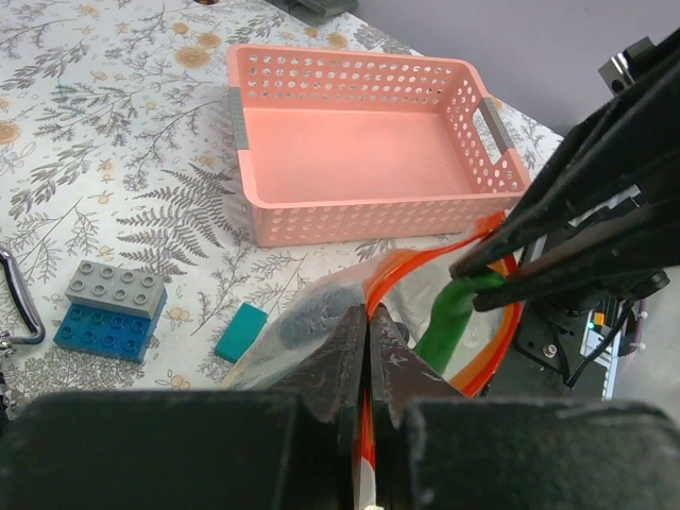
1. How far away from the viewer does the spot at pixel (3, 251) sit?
approximately 40.1 cm
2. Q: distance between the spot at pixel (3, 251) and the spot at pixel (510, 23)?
approximately 66.2 cm
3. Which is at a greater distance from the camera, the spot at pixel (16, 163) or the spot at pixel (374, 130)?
the spot at pixel (374, 130)
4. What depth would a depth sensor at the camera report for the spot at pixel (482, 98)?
approximately 53.3 cm
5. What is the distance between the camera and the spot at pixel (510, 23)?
approximately 63.6 cm
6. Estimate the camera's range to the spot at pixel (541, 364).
approximately 45.8 cm
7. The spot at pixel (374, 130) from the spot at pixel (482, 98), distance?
approximately 13.7 cm
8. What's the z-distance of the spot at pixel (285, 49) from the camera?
approximately 49.5 cm
